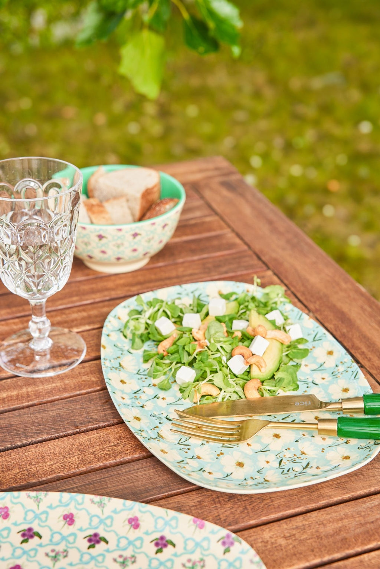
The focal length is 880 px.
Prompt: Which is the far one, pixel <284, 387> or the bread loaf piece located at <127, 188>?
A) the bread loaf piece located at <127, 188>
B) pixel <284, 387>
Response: A

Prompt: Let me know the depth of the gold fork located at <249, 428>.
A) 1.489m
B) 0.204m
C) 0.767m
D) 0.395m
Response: C

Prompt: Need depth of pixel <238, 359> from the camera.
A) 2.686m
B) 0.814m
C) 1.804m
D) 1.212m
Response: B

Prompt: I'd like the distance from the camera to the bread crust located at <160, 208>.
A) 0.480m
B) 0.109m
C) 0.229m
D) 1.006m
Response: D

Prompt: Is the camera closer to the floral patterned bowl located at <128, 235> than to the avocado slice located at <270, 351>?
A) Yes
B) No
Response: B

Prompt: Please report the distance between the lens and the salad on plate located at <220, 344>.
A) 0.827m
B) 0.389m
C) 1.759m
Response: A

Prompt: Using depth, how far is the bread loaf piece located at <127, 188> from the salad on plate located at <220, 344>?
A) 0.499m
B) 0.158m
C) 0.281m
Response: C

